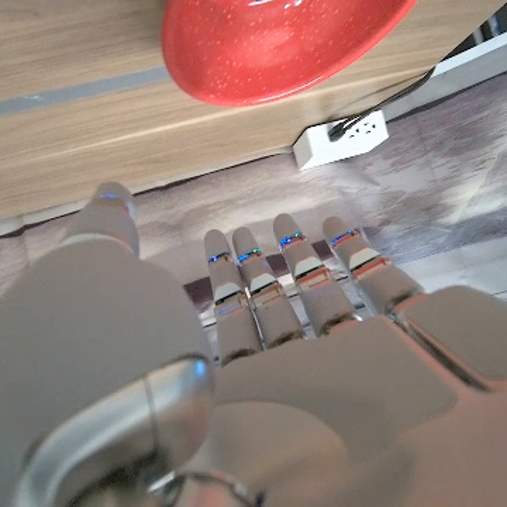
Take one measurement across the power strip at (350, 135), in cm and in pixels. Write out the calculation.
Actual size: about 14.8 cm
Opposite edges: (295, 152), (384, 126)
Size in the image = sqrt((384 - 295)^2 + (152 - 126)^2) = 93 px
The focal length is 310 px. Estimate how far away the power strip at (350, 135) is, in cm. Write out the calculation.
Distance = focal length * actual size / size in the image = 310 * 14.8 / 93 = 49.3 cm
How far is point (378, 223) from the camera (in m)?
0.57
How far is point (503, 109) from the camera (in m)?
0.53
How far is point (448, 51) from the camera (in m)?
0.40
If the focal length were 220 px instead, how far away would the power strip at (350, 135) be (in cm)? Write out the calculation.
Distance = focal length * actual size / size in the image = 220 * 14.8 / 93 = 35.0 cm
